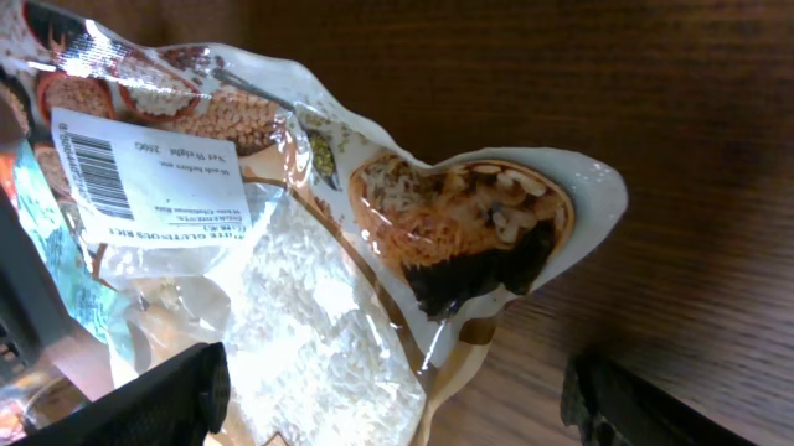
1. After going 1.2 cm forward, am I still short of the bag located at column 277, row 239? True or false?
true
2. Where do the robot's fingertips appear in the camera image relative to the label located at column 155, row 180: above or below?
The robot's fingertips appear below the label located at column 155, row 180 in the camera image.
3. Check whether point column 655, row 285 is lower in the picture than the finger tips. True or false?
False.
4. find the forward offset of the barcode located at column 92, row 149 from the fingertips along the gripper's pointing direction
The barcode located at column 92, row 149: 2.6 cm.
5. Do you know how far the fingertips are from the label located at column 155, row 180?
7.6 cm, roughly.
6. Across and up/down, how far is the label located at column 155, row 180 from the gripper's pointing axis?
It's 6.0 cm to the left and 3.8 cm up.
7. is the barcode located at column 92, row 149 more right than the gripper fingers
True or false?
false
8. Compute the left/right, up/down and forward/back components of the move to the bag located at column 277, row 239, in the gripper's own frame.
In the gripper's frame, the offset from the fingertips to the bag located at column 277, row 239 is 3.2 cm to the left, 2.1 cm up and 2.6 cm forward.
